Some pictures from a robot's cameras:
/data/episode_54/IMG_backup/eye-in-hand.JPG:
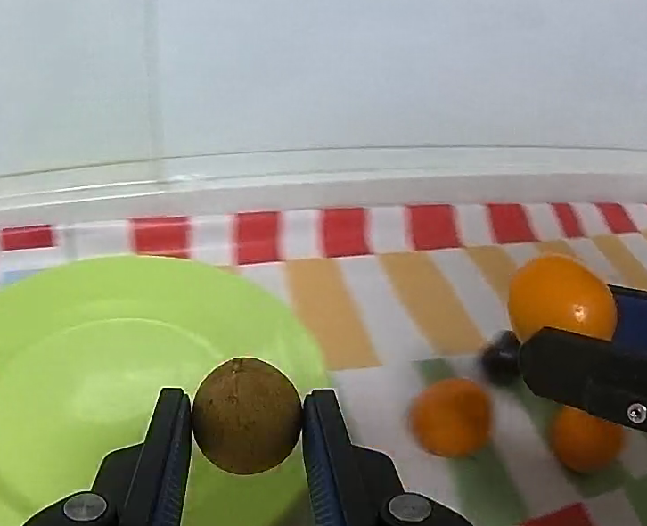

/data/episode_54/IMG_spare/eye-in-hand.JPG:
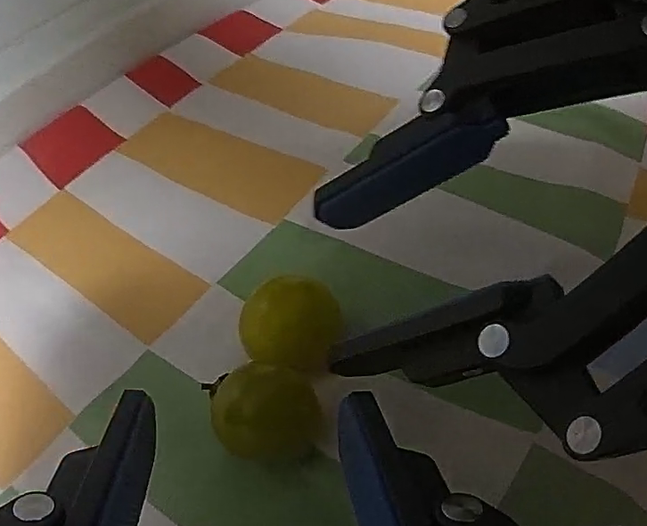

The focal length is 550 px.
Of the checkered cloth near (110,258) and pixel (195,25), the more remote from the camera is pixel (195,25).
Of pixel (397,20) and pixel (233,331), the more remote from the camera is pixel (397,20).
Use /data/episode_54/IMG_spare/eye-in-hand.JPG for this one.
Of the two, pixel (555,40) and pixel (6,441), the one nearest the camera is pixel (555,40).
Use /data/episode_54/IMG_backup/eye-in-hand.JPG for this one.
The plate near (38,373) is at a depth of 26.3cm.
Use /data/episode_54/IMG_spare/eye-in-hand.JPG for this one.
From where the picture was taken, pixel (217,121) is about 26.0cm away.
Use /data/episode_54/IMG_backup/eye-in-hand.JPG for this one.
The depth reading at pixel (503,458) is 25.8cm.
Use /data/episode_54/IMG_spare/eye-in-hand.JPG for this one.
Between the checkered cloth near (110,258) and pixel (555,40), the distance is 17.1cm.
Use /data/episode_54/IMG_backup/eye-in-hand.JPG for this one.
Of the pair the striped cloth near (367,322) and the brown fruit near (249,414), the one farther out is the striped cloth.
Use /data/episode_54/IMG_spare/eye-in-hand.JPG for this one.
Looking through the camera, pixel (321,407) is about 14.9cm away.
